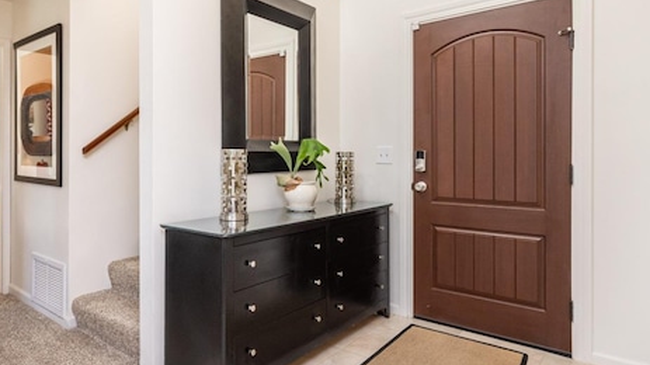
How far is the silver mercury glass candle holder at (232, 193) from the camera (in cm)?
214.5
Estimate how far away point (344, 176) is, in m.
2.900
